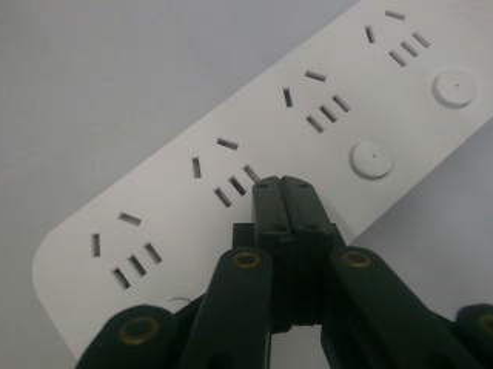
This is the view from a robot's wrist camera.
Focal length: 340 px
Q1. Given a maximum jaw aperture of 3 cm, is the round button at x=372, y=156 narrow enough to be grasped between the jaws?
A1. yep

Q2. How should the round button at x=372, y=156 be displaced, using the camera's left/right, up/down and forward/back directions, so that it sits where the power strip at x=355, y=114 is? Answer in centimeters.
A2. 0.4 cm left, 1.5 cm up, 0.5 cm forward

